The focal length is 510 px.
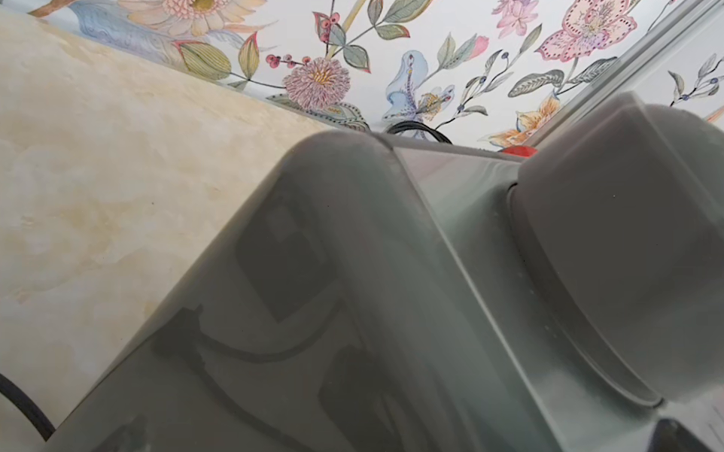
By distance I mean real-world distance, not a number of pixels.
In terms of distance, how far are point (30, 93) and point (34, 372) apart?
20.7 centimetres

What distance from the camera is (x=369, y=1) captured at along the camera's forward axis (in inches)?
22.05

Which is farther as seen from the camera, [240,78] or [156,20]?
[240,78]

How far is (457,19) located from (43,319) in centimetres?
52.9

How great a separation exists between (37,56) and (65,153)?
9.5 cm

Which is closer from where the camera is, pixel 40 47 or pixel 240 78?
pixel 40 47

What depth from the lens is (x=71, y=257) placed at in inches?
13.90

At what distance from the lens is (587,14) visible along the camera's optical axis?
2.290 ft

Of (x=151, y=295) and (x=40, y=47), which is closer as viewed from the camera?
(x=151, y=295)

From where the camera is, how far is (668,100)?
778 mm

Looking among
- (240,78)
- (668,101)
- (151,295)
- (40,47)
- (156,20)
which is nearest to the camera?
(151,295)

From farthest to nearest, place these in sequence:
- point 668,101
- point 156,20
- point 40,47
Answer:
point 668,101, point 156,20, point 40,47

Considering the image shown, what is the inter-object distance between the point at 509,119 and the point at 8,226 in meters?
0.72

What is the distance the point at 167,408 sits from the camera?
15.4 cm

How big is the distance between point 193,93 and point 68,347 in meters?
0.27

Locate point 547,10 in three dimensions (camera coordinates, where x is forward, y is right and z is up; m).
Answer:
(0.665, 0.262, 0.285)

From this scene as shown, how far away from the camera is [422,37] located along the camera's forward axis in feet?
2.07

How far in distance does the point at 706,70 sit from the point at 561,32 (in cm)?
25.0

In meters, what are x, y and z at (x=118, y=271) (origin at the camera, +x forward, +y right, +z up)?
(0.368, -0.165, -0.027)

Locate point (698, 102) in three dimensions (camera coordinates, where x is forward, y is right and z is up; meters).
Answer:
(0.745, 0.533, 0.184)

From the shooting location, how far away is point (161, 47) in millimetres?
531

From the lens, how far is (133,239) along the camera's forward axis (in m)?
0.39

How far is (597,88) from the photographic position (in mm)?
844
